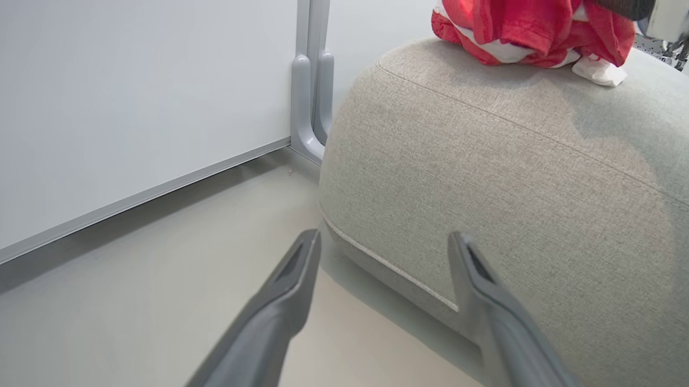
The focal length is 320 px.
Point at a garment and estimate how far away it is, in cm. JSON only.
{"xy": [540, 33], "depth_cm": 27.6}
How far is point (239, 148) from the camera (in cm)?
58.1
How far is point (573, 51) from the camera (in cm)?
33.8
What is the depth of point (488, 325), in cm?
7.9
